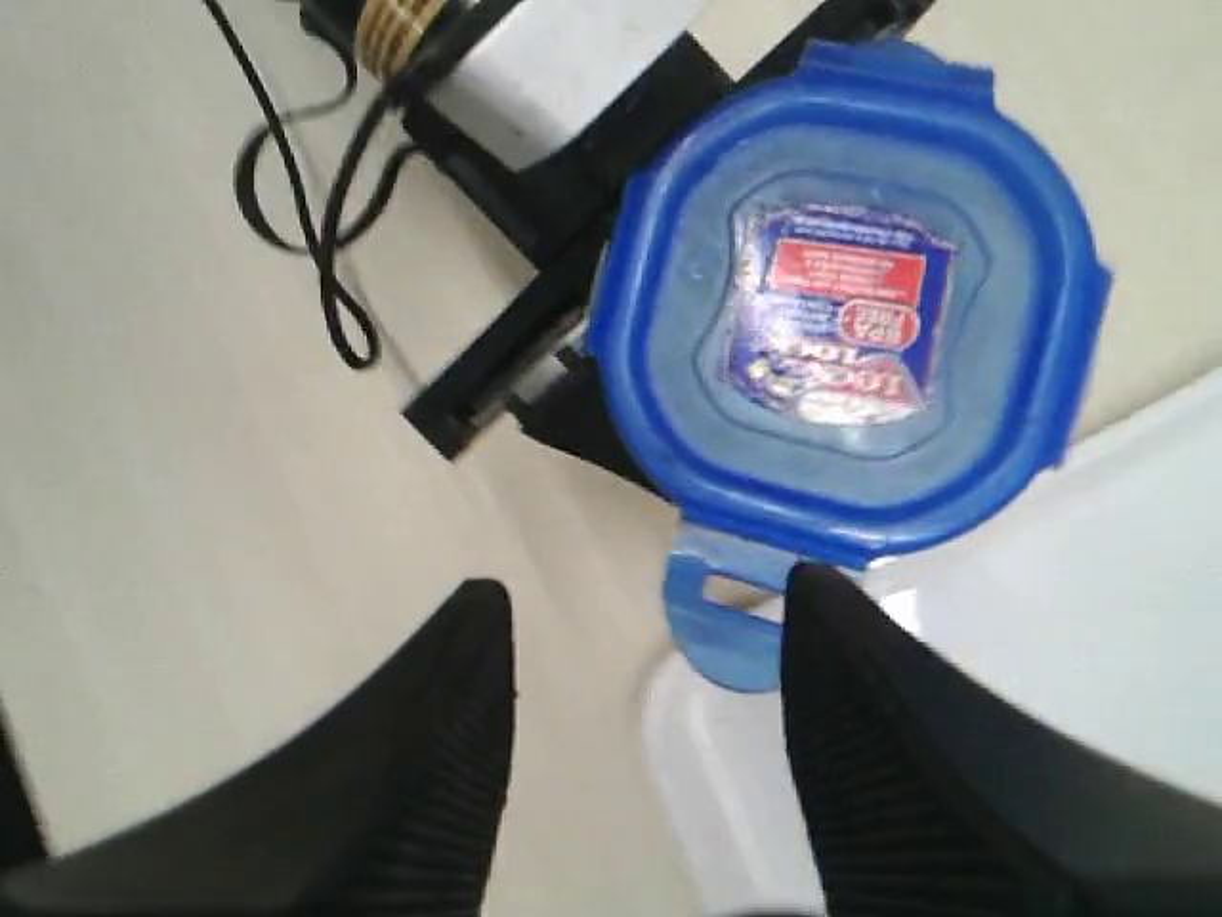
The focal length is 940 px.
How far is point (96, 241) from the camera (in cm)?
38.6
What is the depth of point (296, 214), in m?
0.379
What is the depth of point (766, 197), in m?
0.173
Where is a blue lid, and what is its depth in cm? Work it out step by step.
Position in the image: (850, 295)
Edges: (642, 465), (1055, 167)
Apparent span = sqrt((1055 - 642)^2 + (465 - 167)^2) = 509 px
True span ≈ 8.9 cm
Depth = focal length * true span / apparent span = 940 * 8.9 / 509 = 16.4 cm
